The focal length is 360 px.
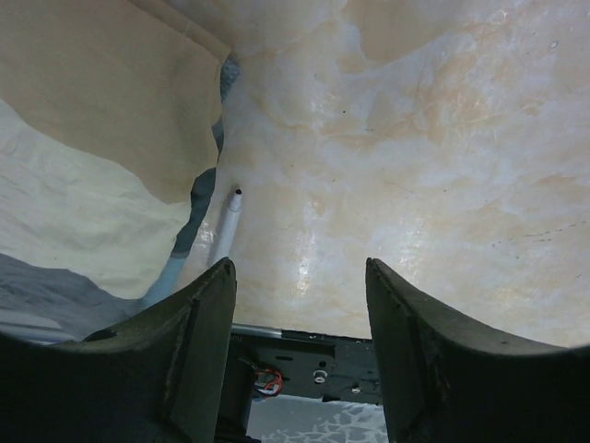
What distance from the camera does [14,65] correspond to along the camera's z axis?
0.450 ft

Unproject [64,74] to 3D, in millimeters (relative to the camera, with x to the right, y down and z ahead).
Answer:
(-90, -56, 136)

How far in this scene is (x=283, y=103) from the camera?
0.577 feet

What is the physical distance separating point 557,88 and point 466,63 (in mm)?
44

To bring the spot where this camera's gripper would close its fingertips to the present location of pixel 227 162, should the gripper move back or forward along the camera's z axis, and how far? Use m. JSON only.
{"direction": "forward", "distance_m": 0.052}

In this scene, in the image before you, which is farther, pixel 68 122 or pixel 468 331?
pixel 68 122

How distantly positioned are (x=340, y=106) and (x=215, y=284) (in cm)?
10.8

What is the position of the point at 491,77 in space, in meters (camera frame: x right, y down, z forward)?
(0.086, -0.065, 0.160)

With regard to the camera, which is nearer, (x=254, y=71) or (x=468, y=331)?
(x=468, y=331)

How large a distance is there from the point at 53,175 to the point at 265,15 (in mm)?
127

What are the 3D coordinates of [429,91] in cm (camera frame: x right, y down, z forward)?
(6.0, -6.0, 16.6)

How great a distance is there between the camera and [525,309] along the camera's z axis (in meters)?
0.266

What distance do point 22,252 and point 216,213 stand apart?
0.379 ft

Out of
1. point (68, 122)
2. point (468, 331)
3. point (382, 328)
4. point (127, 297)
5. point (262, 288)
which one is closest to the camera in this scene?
point (468, 331)

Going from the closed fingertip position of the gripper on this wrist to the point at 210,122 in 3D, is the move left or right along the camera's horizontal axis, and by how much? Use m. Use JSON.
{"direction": "left", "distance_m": 0.037}

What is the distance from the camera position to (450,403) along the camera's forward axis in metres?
0.065

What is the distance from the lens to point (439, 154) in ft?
0.615

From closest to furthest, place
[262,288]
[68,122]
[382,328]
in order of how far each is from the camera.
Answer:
[382,328] → [68,122] → [262,288]

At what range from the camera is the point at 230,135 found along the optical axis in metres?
0.190

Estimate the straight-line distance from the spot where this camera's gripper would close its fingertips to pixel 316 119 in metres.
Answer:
0.077

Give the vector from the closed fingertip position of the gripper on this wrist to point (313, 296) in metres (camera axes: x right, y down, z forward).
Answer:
(0.010, 0.038, 0.127)

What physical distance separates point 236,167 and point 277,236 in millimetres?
57

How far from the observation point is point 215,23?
6.07 inches

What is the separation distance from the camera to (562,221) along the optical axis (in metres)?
0.210

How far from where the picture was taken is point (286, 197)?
0.215 m

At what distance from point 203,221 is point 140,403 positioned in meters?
0.175
